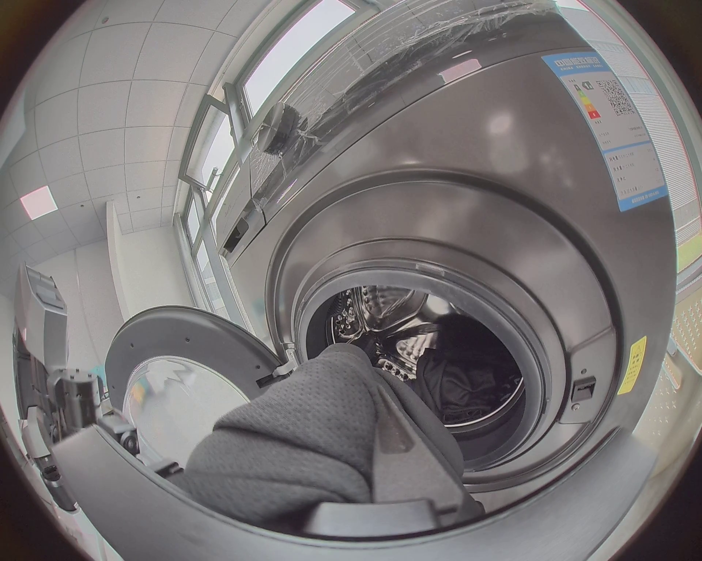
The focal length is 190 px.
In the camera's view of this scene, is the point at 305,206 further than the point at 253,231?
No

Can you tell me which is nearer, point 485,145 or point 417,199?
point 485,145

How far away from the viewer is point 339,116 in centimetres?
12.5

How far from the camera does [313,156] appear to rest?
0.15 metres

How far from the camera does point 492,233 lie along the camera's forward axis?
0.346 feet

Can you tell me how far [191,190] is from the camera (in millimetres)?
1982

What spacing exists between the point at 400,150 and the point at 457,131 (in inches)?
1.64

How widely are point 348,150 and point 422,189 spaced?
6.8cm

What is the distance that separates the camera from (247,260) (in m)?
0.29

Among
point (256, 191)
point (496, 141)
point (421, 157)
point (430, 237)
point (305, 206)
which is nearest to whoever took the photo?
point (496, 141)

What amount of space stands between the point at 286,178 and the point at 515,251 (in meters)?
0.21

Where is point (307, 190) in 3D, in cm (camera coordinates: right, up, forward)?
(-4.3, 8.9, 17.4)

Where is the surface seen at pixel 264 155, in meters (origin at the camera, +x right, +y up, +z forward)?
(-0.108, 0.155, 0.197)

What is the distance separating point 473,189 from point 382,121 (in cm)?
8.1

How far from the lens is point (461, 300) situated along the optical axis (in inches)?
5.06

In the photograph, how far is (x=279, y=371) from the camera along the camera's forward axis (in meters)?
0.29

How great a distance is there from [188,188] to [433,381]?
3601 millimetres

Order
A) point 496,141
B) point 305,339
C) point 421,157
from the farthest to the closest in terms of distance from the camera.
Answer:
1. point 305,339
2. point 421,157
3. point 496,141

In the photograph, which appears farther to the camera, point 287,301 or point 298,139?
point 287,301

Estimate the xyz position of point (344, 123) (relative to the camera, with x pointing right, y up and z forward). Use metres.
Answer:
(-0.006, 0.127, 0.127)

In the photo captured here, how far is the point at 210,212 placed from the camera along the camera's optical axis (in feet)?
6.49

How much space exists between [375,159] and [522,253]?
124 mm

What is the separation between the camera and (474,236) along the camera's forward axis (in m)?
0.11
